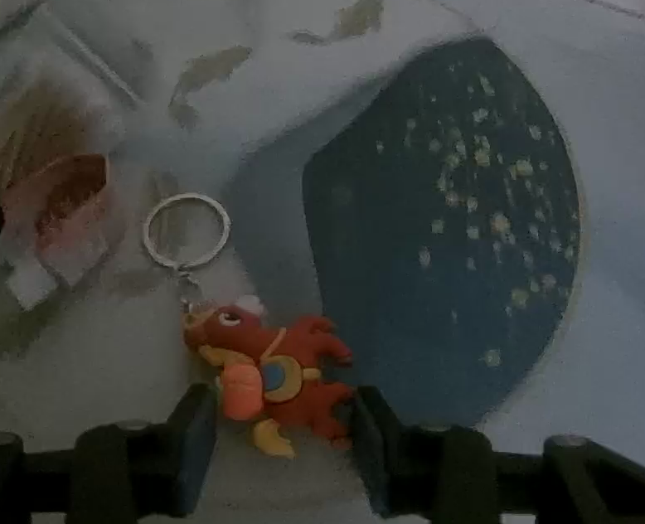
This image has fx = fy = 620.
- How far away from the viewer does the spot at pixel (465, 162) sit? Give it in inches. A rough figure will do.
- around 9 inches
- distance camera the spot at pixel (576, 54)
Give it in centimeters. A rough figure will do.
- around 25 centimeters
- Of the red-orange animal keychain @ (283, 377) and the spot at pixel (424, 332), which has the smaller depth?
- the red-orange animal keychain @ (283, 377)
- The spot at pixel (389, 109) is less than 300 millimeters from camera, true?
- yep
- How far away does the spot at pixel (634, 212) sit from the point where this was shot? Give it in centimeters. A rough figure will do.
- around 21 centimeters
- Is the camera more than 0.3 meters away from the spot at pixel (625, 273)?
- nope
